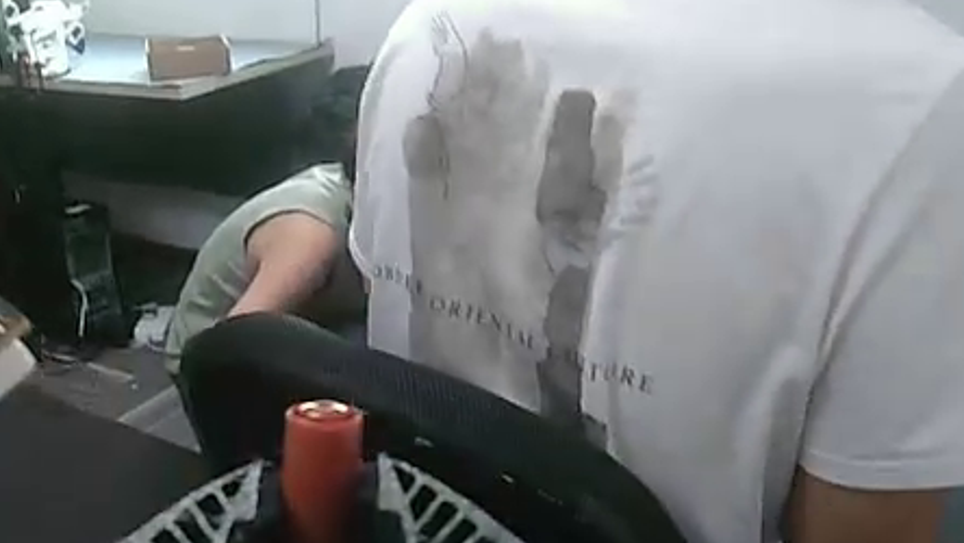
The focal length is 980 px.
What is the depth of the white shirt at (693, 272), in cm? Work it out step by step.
Actual size: about 27.5 cm
Endpoints: (571, 424), (908, 7)
Apparent size = sqrt((908 - 571)^2 + (424 - 7)^2) = 536 px
Depth = focal length * actual size / apparent size = 980 * 27.5 / 536 = 50.3 cm
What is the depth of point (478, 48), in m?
0.578
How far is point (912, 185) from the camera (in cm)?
45.4
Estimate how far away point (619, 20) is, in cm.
53.0
